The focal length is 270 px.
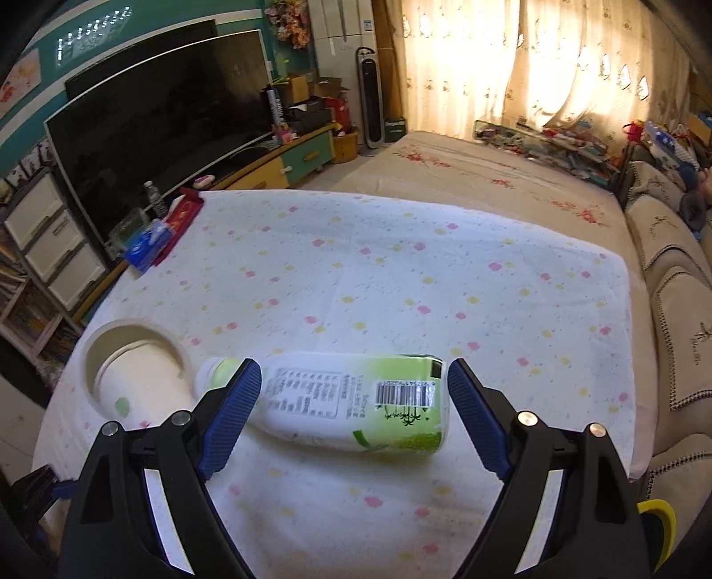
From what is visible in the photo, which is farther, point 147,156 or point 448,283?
point 147,156

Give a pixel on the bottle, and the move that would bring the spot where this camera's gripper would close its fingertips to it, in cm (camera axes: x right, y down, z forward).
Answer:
(356, 397), offset (0.0, 1.2, -1.0)

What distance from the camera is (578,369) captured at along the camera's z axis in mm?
153

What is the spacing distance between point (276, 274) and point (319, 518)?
21.0cm

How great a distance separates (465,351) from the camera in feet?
0.60

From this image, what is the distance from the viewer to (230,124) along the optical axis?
4.663 feet

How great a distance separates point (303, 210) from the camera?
0.30m

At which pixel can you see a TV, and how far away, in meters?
(155, 120), 0.982 meters

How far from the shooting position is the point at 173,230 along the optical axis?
31.5cm

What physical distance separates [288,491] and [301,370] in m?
0.09

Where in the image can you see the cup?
[128,392]

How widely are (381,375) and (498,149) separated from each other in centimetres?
228.0

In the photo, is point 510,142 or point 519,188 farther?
point 510,142

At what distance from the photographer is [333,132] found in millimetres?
1886

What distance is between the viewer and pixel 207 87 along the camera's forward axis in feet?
3.72

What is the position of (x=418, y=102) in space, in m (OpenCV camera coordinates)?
(0.618, -1.801, 2.104)

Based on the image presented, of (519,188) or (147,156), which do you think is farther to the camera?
(519,188)

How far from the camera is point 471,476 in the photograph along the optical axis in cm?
12.8

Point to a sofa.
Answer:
(676, 289)

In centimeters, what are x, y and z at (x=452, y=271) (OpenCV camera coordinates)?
(8.5, -1.7, 22.4)

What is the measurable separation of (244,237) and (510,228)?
28.8 centimetres
